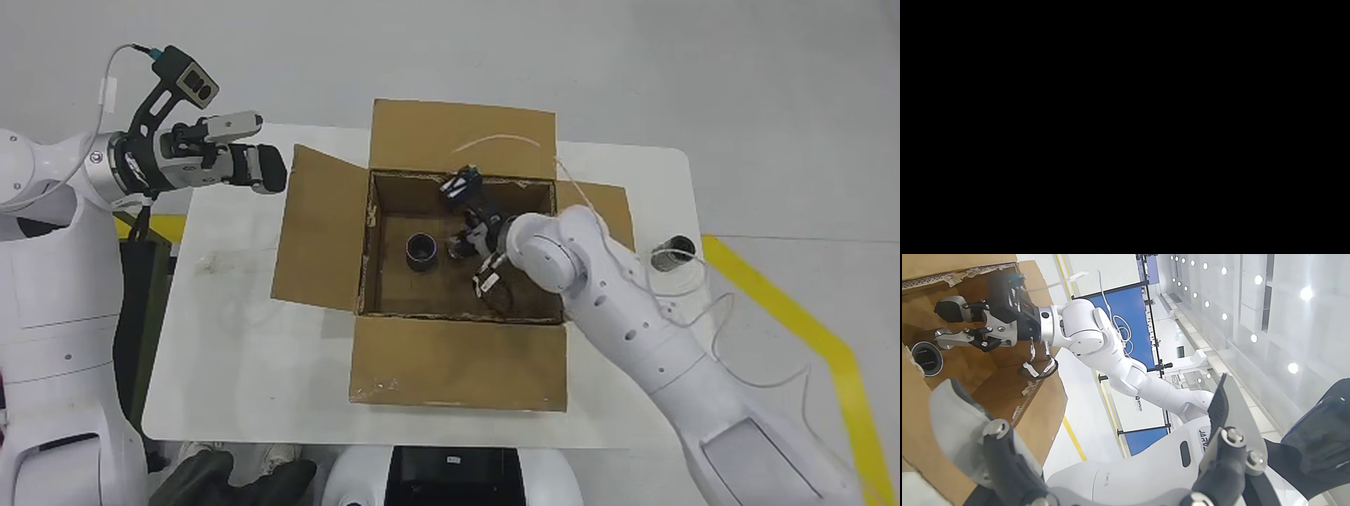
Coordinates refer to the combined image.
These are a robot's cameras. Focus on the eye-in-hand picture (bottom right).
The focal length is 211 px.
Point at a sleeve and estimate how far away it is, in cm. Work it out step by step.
Location: (928, 358)
Edge pixels: (918, 342), (939, 373)
Size in the image = sqrt((939 - 918)^2 + (373 - 342)^2) = 37 px
Real size ≈ 4.9 cm
Depth = focal length * real size / size in the image = 211 * 4.9 / 37 = 27.9 cm
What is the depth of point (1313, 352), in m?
4.304
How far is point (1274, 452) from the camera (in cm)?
46.0
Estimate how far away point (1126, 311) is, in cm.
320.1
